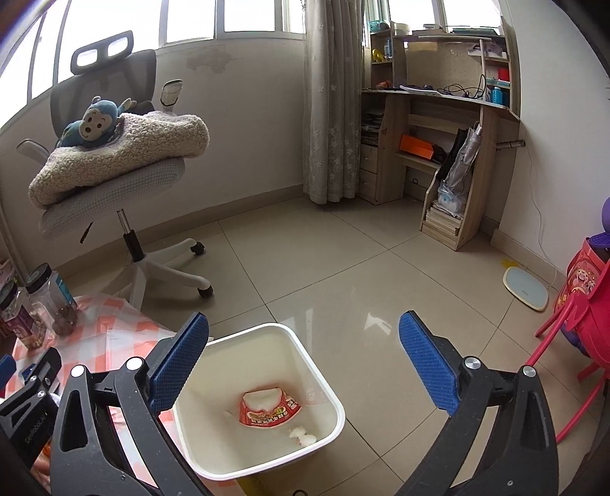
Q: which one is more distant the white bin near 320,381 or the small white crumpled paper near 303,435
A: the small white crumpled paper
Q: What's the spatial distance between the small white crumpled paper near 303,435 and the torn red wrapper near 268,409?
A: 9.5 cm
Q: What's the depth of the torn red wrapper near 268,409 in this frame?
A: 41.1 cm
